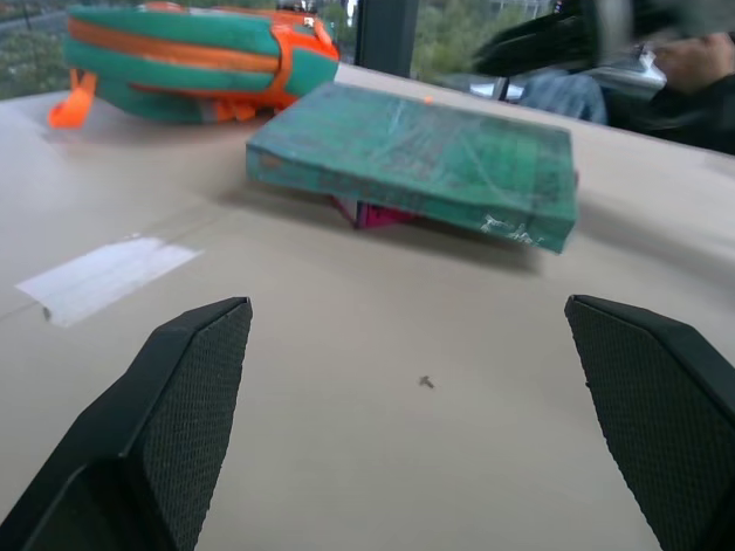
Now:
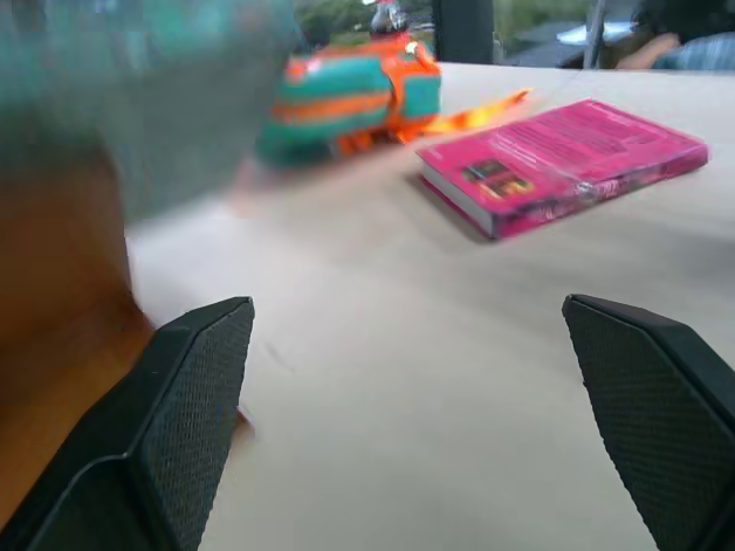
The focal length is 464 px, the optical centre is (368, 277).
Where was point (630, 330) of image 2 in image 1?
on the gripper
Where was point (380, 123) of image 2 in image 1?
[260, 91]
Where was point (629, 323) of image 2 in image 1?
on the gripper
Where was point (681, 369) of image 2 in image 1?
on the gripper
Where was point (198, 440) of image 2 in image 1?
on the gripper
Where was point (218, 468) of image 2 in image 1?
on the gripper
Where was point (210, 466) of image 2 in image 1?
on the gripper
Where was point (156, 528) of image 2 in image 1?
on the gripper
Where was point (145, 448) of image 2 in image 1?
on the gripper
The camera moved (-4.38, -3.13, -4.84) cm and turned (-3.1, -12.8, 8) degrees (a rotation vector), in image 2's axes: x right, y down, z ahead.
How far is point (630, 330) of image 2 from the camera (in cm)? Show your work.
In image 1: it moves with the camera, so can't triangulate
Depth by eye ≈ 7.9 cm
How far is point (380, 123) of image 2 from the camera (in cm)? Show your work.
In image 1: (260, 91)
Lens distortion: small
Corrected for the turn = (260, 91) rotated by (3.1, 12.8, -8) degrees = (338, 77)
Parallax in y = 77 - 123 = -46 px
Pixels from centre = 77 - 277 = -200 px
Depth = (focal length · move down - pixels from centre · move ahead) / parallax = (464 · (-3.13) - (-200) · (-4.84)) / (-46) = (-1452.32 - 968) / (-46) = -2420.32 / (-46) = 52.6 cm
